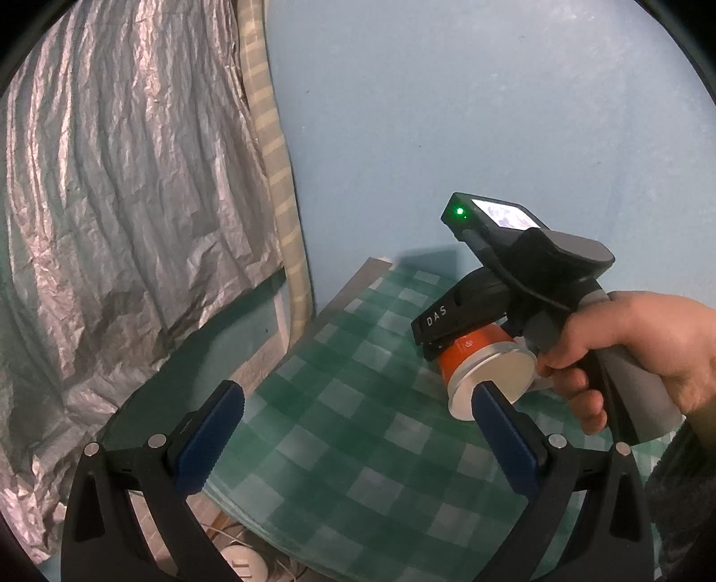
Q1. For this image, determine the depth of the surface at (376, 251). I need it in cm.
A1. It's about 46.0 centimeters away.

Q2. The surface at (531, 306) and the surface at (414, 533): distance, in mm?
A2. Approximately 181 millimeters.

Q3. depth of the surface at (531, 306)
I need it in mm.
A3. Somewhere near 139 millimeters.

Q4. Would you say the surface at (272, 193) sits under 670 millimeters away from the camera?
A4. yes

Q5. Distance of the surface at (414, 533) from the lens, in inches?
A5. Somewhere near 5.8 inches.

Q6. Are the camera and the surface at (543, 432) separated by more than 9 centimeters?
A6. yes

